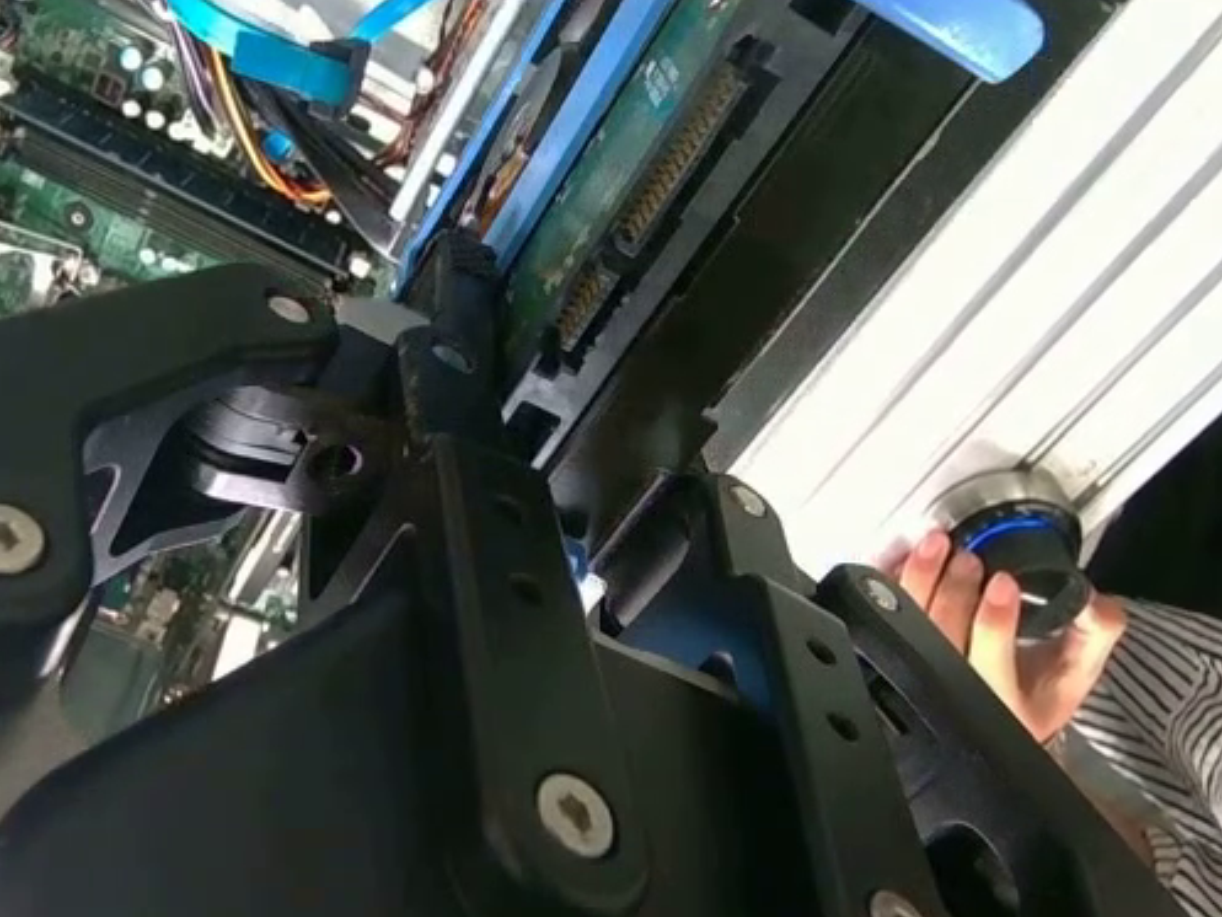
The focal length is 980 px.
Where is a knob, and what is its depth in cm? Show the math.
Pixel: (1009, 517)
Edge pixels: (976, 476), (1078, 611)
Apparent size = √((1078 − 976)² + (611 − 476)²) = 169 px
True size ≈ 7.3 cm
Distance = focal length × true size ÷ apparent size = 980 × 7.3 ÷ 169 = 42.3 cm
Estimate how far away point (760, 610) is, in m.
0.10
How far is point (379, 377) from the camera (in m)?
0.12
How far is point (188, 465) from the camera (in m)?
0.10
